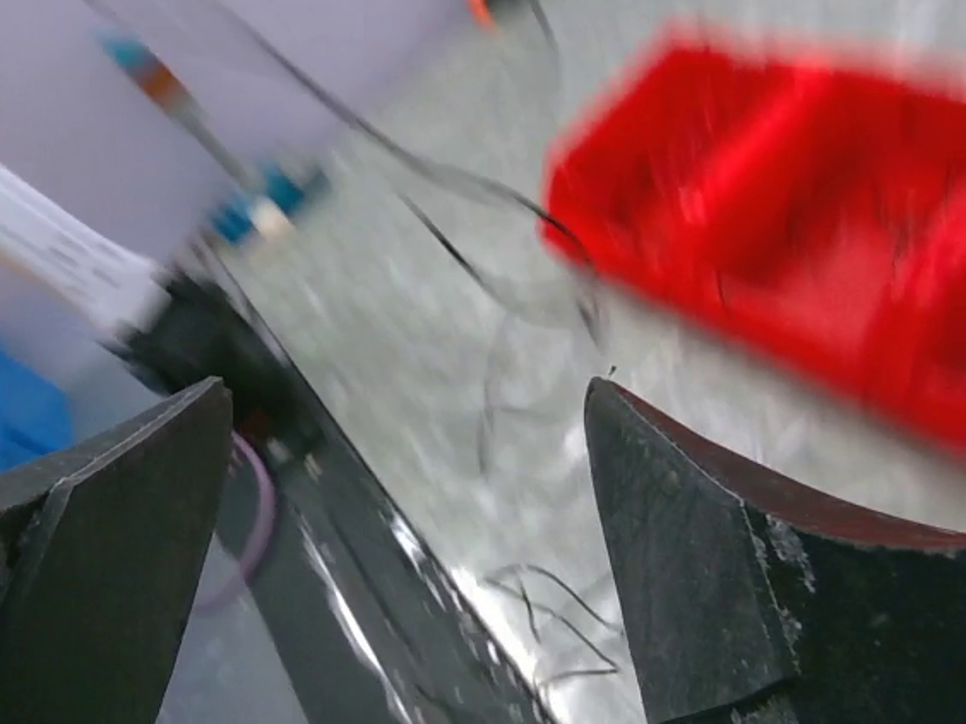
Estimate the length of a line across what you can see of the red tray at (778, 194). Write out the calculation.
Actual size ≈ 17.9 cm
Edge pixels: (740, 338), (876, 68)
Size in the image = √((876 - 740)² + (338 - 68)²) = 302 px
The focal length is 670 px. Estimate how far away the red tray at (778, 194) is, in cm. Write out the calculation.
Depth = focal length × actual size / size in the image = 670 × 17.9 / 302 = 39.7 cm
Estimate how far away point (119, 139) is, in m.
0.71
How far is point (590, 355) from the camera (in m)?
0.46
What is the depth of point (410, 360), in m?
0.54
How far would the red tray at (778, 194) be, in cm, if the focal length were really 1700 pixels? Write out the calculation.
Depth = focal length × actual size / size in the image = 1700 × 17.9 / 302 = 100.8 cm
